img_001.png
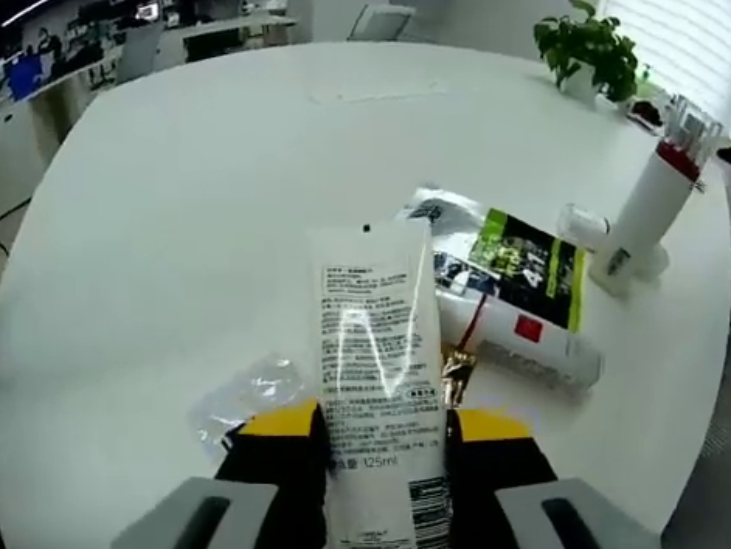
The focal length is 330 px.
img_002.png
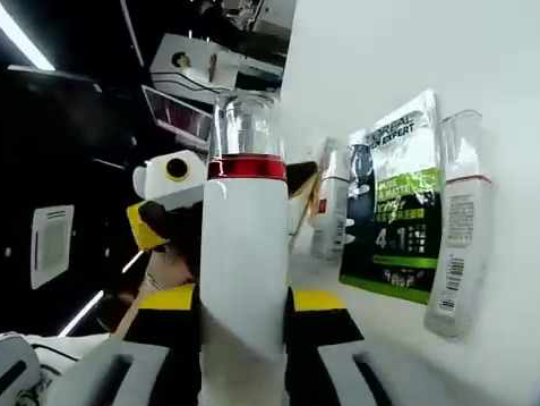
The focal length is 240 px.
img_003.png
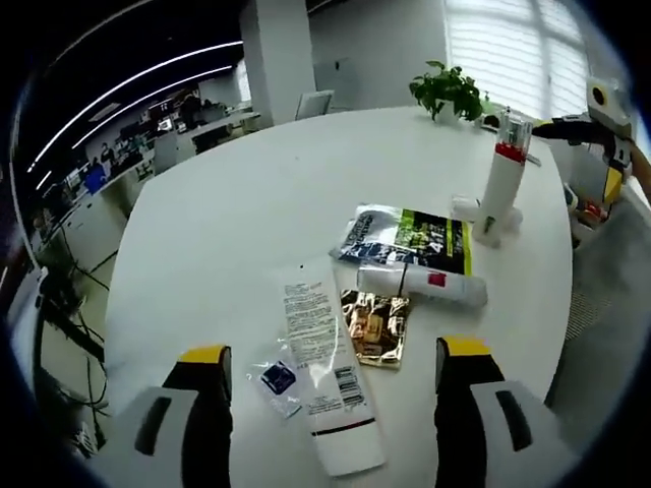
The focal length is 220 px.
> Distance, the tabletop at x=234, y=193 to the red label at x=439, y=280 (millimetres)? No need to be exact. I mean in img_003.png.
382 millimetres
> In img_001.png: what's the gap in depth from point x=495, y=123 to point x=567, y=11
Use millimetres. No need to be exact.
1060 millimetres
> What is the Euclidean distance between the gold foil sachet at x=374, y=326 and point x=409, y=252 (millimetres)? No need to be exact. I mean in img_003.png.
98 millimetres
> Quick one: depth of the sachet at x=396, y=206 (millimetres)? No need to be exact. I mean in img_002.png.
174 millimetres
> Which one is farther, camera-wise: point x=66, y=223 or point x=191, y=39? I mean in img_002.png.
point x=191, y=39
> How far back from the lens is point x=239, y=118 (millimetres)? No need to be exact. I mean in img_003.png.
1998 millimetres
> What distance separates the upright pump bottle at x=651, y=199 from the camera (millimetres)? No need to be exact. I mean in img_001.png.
154 millimetres
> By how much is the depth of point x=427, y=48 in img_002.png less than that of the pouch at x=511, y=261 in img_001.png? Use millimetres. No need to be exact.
79 millimetres
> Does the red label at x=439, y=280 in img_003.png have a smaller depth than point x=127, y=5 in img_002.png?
yes
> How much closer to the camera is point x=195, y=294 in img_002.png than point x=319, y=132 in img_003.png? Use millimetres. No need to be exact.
593 millimetres
